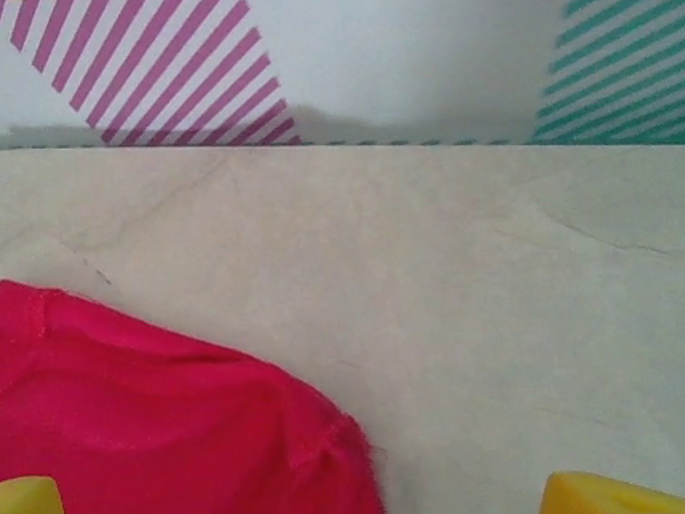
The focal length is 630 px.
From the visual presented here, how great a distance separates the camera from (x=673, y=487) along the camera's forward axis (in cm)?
18.5

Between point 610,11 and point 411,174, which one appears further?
point 411,174

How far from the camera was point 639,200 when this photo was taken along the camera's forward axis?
0.703 feet

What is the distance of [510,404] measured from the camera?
0.652 ft

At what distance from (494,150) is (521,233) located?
0.032 meters

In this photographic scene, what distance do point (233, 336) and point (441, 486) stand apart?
0.277ft

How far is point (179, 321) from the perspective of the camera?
0.224 metres

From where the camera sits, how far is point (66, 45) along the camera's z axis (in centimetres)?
20.5

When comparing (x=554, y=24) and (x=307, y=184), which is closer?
(x=554, y=24)

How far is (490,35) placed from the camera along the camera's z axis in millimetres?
189

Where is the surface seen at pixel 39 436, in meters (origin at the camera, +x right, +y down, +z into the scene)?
(-0.108, 0.064, 0.213)

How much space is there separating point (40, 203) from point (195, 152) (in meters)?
0.069

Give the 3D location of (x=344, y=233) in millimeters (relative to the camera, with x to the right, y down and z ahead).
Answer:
(0, -8, 225)

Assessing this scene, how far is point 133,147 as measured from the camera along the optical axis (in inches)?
9.89

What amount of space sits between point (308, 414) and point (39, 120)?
0.167m

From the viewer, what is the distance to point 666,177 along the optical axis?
0.215 meters

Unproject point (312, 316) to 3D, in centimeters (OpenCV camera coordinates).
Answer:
(-1.1, 2.1, 21.7)

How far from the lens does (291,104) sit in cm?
23.0

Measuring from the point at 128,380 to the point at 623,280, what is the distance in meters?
0.168

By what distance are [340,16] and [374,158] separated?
60 millimetres
